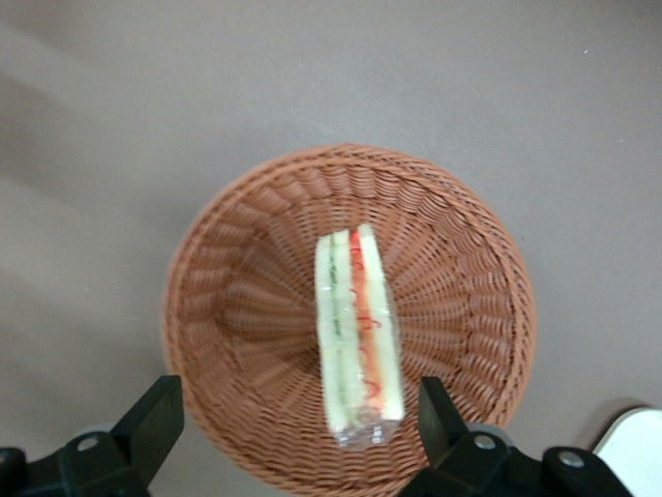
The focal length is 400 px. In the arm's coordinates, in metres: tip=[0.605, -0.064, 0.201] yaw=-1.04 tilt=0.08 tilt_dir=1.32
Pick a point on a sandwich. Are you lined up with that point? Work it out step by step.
Sandwich: at (358, 334)
Going straight down, the gripper lands at: (325, 308)
Error right in the picture ≈ 0.023 m
Error up in the picture ≈ -0.014 m
Picture right, in the arm's axes = (cos(yaw), sin(yaw)) = (cos(-1.04), sin(-1.04)) = (0.506, -0.862)
Picture up, in the arm's axes = (-sin(yaw), cos(yaw)) = (0.862, 0.506)
Move = error right · picture right + error up · picture up = 0.023 · (0.506, -0.862) + (-0.014) · (0.862, 0.506) = (0.000, -0.027) m
Goal = tip + move = (0.605, -0.064) + (0.000, -0.027) = (0.605, -0.091) m
Distance to move = √(0.000² + (-0.027)²) = 0.027 m
Lined up (within 0.02 m)? 0.027 ≥ 0.02, so no
